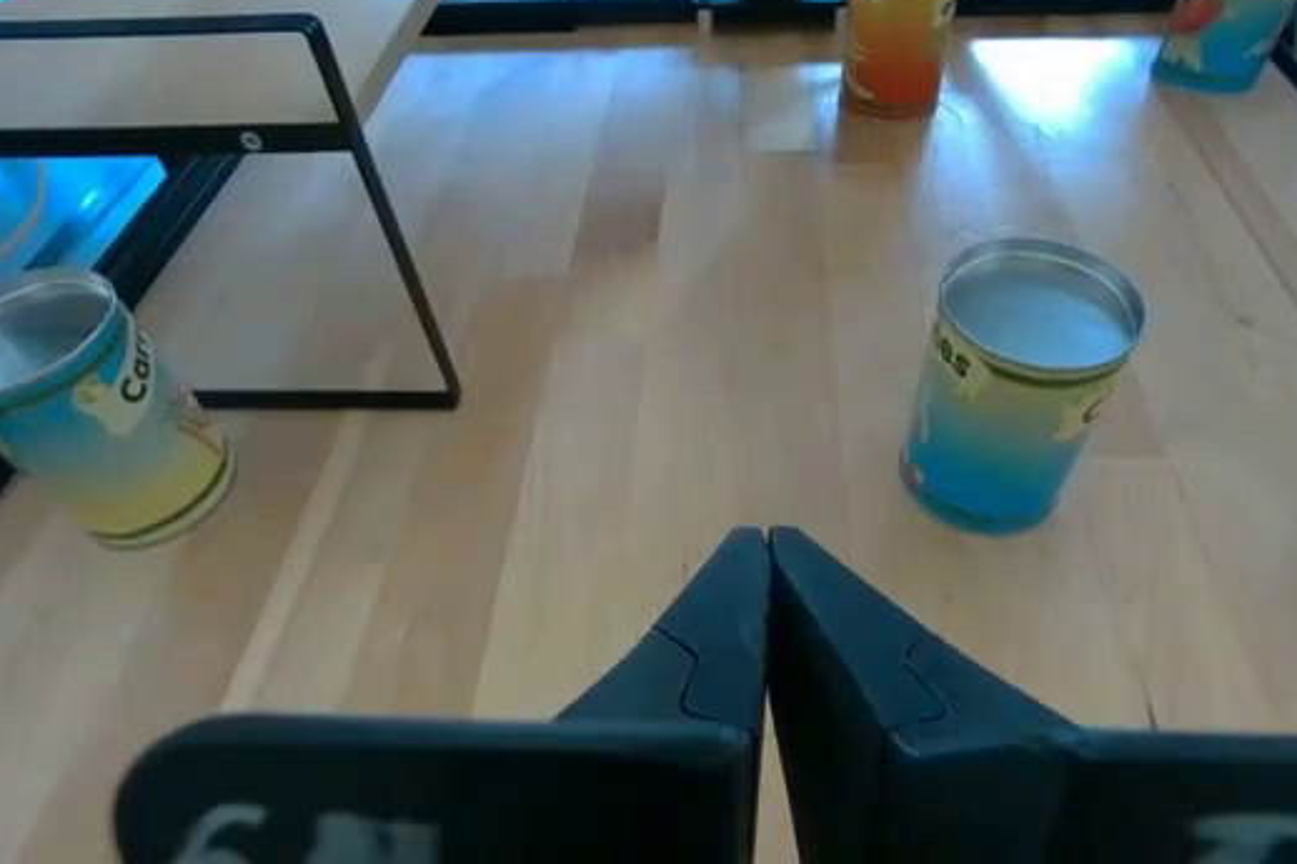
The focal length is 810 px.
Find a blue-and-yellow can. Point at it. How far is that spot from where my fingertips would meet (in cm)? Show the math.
Where the fingertips would meet: at (760, 563), depth ≈ 11.0 cm
Blue-and-yellow can: at (1017, 386), depth ≈ 26.6 cm
Forward = object depth − fingertip depth = 26.6 − 11.0 = 15.6 cm
Right of the fingertips ≈ 9.9 cm
Down from the fingertips ≈ -3.0 cm
Distance = √(forward² + right² + down²) = √(15.6² + 9.9² + (-3.0)²) = 18.7 cm
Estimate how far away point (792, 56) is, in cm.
59.8
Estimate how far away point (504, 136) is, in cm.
54.6
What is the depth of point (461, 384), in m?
0.40
